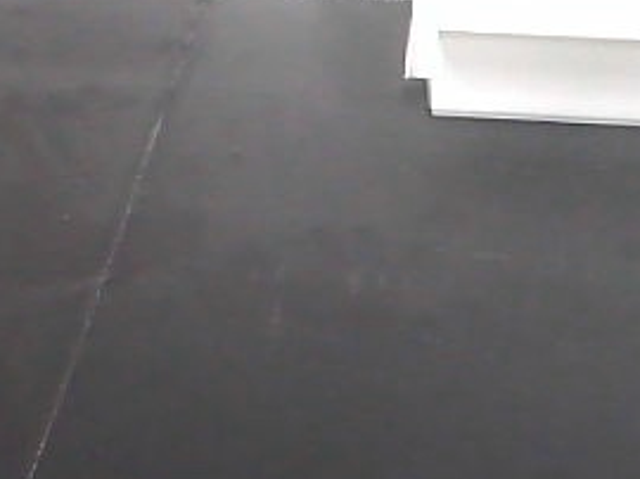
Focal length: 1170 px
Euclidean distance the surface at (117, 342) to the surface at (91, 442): 5.5 centimetres.
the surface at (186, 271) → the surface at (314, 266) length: 5.1 centimetres.
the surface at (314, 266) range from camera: 46.4 centimetres.
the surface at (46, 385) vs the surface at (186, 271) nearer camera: The surface at (46, 385).
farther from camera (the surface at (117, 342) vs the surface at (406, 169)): The surface at (406, 169).
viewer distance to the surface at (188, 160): 54.1 centimetres.
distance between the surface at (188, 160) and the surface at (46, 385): 17.8 centimetres.
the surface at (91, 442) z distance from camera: 36.5 centimetres.
